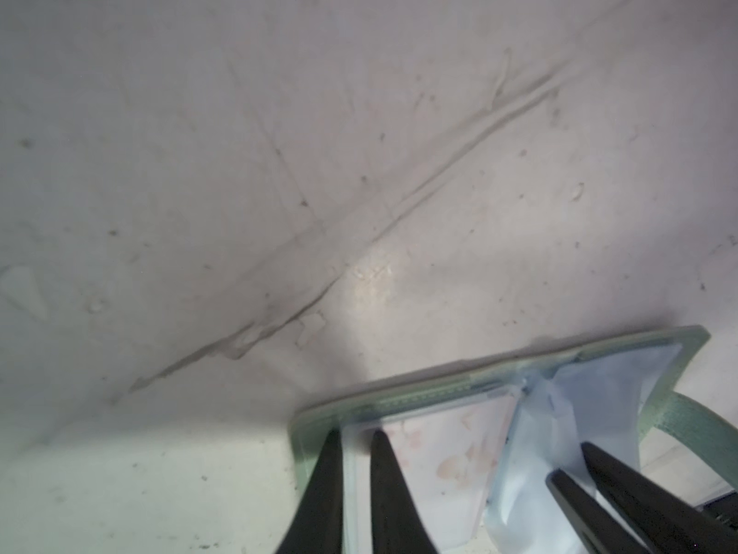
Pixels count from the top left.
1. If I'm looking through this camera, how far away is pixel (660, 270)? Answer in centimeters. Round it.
11 centimeters
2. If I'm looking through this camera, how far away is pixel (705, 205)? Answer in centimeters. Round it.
10 centimeters
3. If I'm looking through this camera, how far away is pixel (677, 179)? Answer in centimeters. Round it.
9 centimeters
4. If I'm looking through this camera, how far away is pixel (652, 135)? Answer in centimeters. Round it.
8 centimeters
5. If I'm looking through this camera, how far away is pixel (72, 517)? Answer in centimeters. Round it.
9 centimeters
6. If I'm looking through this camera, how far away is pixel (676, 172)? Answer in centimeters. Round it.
9 centimeters
